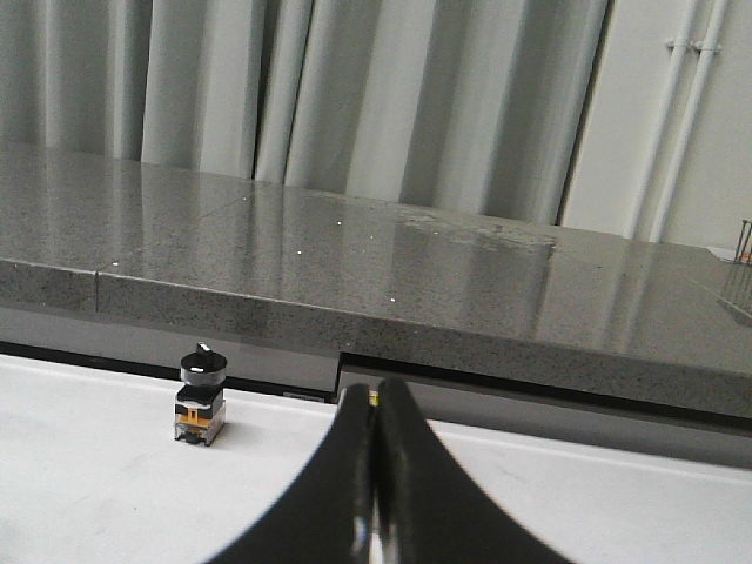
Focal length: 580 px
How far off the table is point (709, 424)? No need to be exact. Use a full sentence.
Relative to the table, the height of point (709, 424) is 0.04 m.
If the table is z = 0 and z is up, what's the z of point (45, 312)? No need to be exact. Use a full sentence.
Relative to the table, the height of point (45, 312) is 0.04 m.
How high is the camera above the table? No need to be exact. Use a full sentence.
The lens's height over the table is 0.28 m.
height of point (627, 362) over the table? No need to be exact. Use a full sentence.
Point (627, 362) is 0.09 m above the table.
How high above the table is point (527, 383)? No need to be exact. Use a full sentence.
Measured up from the table, point (527, 383) is at 0.05 m.
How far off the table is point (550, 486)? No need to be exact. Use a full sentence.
Point (550, 486) is 0.00 m above the table.
